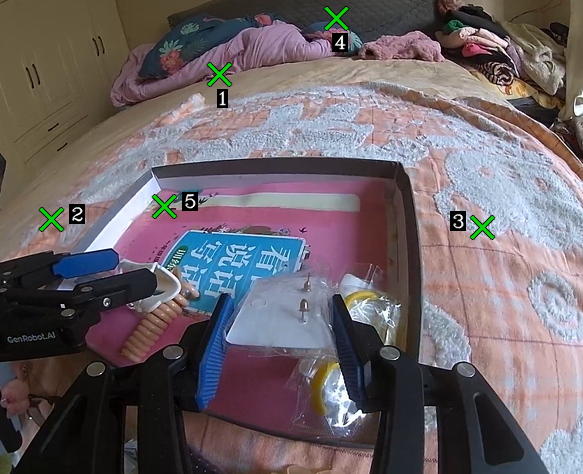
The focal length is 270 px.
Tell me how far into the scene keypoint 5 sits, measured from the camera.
0.303 m

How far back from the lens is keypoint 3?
0.199 m

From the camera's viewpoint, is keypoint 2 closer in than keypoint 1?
yes

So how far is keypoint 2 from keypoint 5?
0.255 m

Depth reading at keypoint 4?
1.328 m

